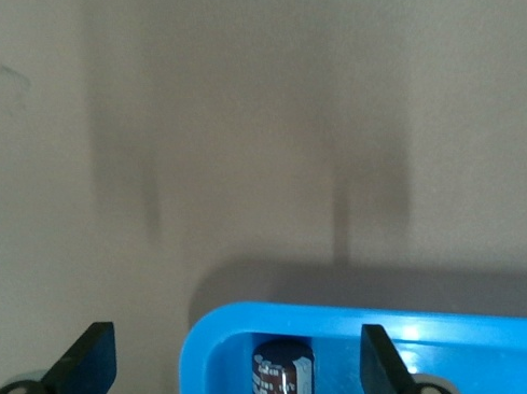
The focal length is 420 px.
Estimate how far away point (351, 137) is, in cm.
19.6
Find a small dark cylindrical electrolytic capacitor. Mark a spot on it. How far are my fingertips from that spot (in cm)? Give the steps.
Where the fingertips would meet: at (238, 346), depth ≈ 16.4 cm
Small dark cylindrical electrolytic capacitor: at (283, 362), depth ≈ 18.7 cm
Ahead = object depth - fingertip depth = 18.7 - 16.4 = 2.3 cm
Right of the fingertips ≈ 1.9 cm
Down from the fingertips ≈ 1.6 cm
Distance = √(ahead² + right² + down²) = √(2.3² + 1.9² + 1.6²) = 3.4 cm
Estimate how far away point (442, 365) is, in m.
0.200
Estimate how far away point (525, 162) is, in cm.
18.4
